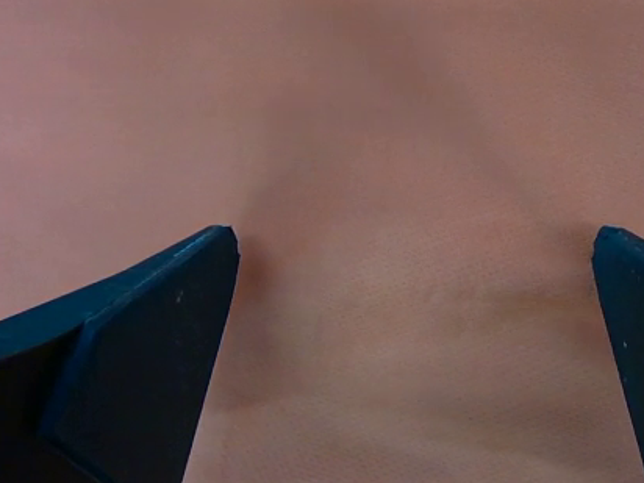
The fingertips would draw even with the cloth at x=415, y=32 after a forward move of 2 inches.
